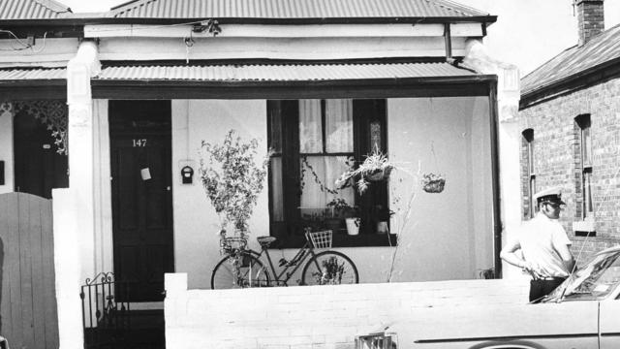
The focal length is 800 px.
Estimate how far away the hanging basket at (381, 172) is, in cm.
1075.0
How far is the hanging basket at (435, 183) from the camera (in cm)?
1021.9
